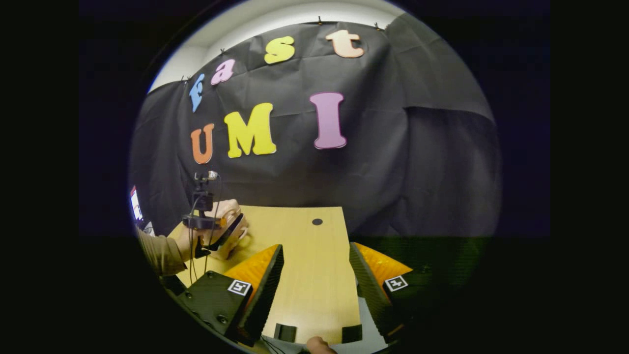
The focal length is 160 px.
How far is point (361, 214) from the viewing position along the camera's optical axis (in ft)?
3.197

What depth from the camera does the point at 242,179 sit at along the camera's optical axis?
898 mm

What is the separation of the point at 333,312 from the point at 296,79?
1.133 metres

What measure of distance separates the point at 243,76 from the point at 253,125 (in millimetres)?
384

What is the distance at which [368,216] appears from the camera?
3.213ft

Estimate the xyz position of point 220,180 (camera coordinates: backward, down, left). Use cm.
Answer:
(-90.1, -8.4, 57.5)

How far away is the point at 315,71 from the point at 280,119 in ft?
1.181

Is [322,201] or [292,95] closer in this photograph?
[292,95]

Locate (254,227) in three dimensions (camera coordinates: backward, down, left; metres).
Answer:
(-0.796, 0.215, 0.305)

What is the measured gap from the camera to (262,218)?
878mm

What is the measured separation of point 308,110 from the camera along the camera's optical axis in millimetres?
717

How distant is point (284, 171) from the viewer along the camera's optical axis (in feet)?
2.833

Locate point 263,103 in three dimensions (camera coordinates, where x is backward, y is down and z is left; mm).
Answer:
(-707, -528, 256)

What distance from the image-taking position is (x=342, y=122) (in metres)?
0.744

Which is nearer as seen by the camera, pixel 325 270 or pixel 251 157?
pixel 325 270

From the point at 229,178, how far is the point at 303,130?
554 millimetres

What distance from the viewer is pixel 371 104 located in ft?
2.310

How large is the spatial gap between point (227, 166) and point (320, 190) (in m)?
0.584

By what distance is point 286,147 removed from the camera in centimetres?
80.8

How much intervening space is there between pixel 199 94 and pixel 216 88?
0.568 ft

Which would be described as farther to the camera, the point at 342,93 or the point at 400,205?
the point at 400,205
